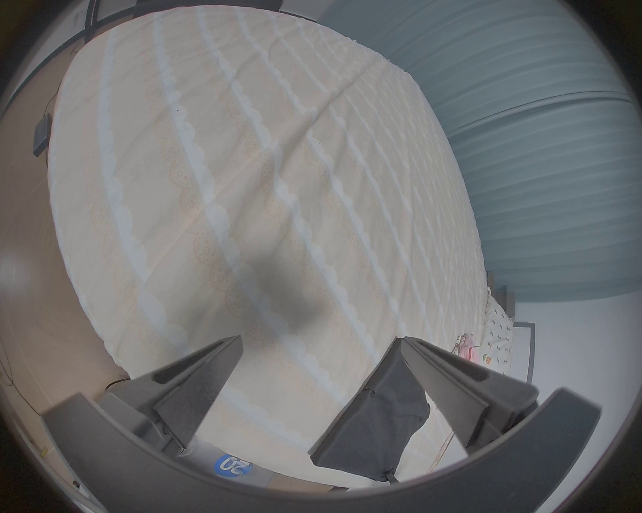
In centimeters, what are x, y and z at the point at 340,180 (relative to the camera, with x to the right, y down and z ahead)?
(2.6, -10.1, 21.9)

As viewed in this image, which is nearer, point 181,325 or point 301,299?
point 181,325

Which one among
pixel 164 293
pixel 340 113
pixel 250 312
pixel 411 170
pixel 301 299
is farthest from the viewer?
pixel 411 170

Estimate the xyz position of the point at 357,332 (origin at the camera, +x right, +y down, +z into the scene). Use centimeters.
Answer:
(4.8, 9.8, 21.3)

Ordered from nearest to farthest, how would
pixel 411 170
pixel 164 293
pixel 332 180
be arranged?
pixel 164 293 → pixel 332 180 → pixel 411 170

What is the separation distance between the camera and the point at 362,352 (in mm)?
216

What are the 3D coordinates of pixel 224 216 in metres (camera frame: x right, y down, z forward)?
(-0.082, -0.034, 0.134)

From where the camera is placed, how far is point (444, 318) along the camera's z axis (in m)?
0.403

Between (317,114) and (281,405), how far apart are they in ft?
1.199

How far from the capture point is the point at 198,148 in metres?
0.123

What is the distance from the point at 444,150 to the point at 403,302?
82.1 centimetres

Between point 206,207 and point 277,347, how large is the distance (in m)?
0.140

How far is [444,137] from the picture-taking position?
73.0 cm

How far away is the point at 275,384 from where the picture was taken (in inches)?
5.68

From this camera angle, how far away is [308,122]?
0.645ft

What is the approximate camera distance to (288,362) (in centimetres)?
15.5

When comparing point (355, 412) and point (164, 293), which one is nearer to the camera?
point (164, 293)

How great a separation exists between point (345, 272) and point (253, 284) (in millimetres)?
109

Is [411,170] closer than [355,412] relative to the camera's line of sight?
No

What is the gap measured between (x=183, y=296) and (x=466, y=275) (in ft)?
2.813

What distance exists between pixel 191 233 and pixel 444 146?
1047 mm

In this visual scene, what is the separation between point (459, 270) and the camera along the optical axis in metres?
0.519

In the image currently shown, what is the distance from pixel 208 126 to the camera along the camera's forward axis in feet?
0.418
